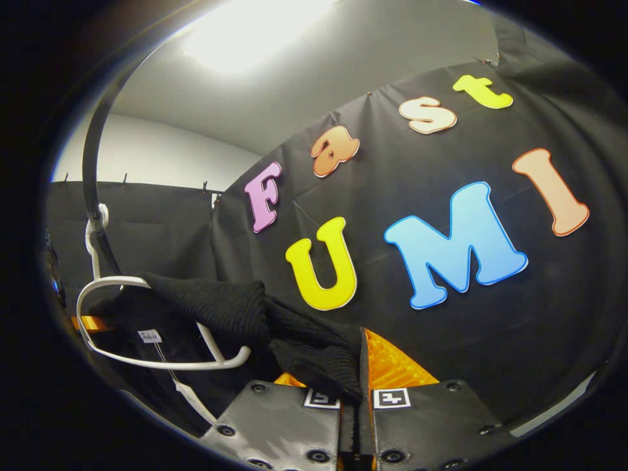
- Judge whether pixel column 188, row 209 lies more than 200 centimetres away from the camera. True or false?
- False.
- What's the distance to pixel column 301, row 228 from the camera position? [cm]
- About 83.9 centimetres.
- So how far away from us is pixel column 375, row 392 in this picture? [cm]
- Looks like 5.9 centimetres.
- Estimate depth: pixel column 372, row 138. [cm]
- About 70.0 centimetres from the camera.
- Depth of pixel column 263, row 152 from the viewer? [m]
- Maybe 2.993 metres.
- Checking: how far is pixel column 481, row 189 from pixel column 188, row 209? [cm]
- Close to 146.7 centimetres.
